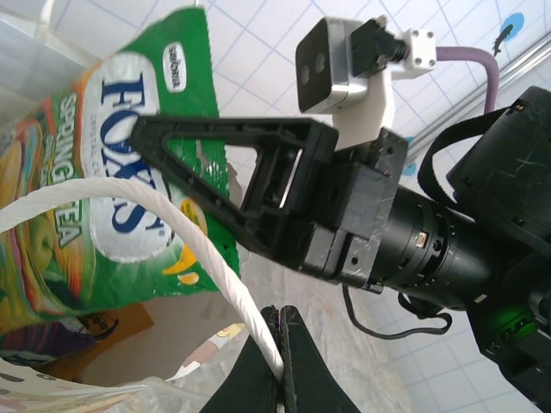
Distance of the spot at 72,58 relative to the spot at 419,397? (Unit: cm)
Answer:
92.4 centimetres
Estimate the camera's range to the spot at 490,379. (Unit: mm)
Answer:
710 millimetres
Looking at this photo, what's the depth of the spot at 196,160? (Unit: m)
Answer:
0.152 metres
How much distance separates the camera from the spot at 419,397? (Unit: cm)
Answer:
79.0 centimetres
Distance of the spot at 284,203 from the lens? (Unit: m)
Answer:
0.149 metres
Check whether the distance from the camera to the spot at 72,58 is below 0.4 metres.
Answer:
yes
